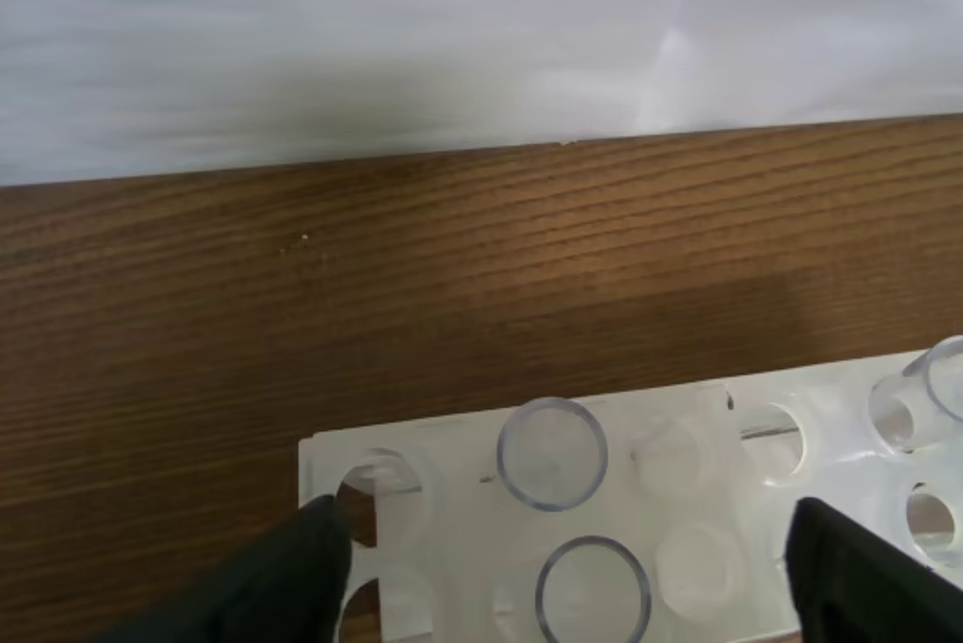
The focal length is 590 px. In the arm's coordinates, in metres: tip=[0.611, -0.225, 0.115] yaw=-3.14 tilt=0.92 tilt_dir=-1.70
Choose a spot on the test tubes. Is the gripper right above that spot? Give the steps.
Test tubes: pixel (548, 449)
Going straight down, the gripper lands at: (550, 547)
Offset right in the picture ≈ -0.001 m
Offset up in the picture ≈ 0.020 m
Picture right, in the arm's axes = (cos(yaw), sin(yaw)) = (cos(-3.14), sin(-3.14)) = (-1.000, -0.002)
Picture up, in the arm's axes = (-sin(yaw), cos(yaw)) = (0.002, -1.000)
Move = offset right × picture right + offset up × picture up = -0.001 × (-1.000, -0.002) + 0.020 × (0.002, -1.000) = (0.001, -0.020) m
New position = tip + move = (0.611, -0.225) + (0.001, -0.020) = (0.612, -0.245) m
Distance to move = √(0.001² + (-0.020)²) = 0.02002 m
Lined up (within 0.02 m)? 0.02002 ≥ 0.02, so no
